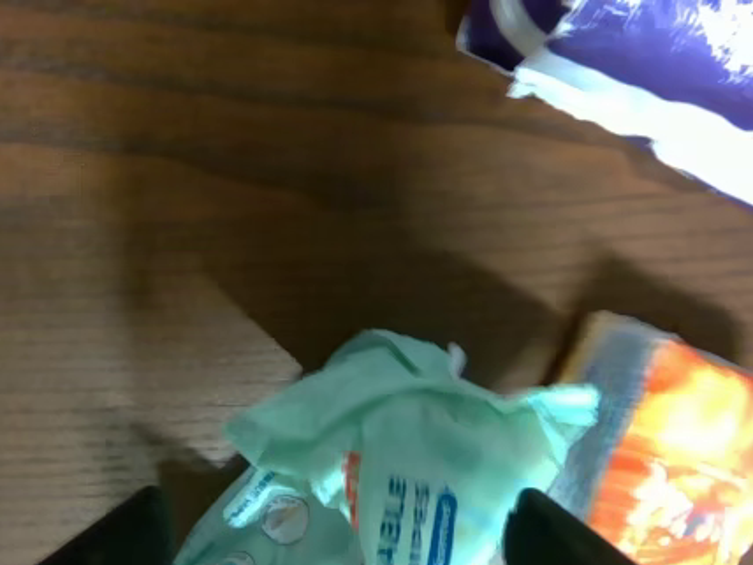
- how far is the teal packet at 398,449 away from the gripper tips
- The gap is 1.8 cm.
